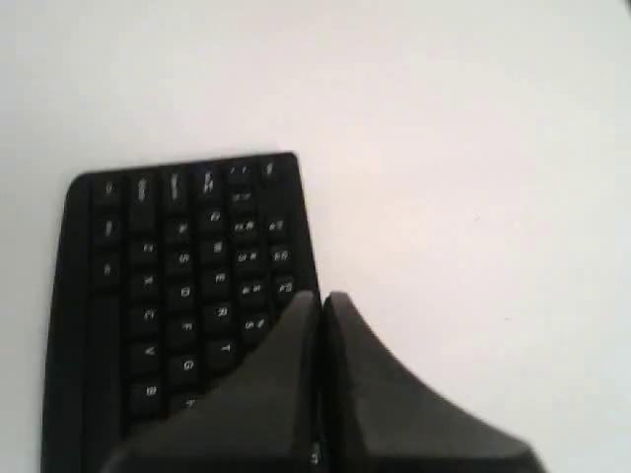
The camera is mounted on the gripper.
Under 20cm from my fingertips to the keyboard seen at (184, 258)? (yes/no)
Yes
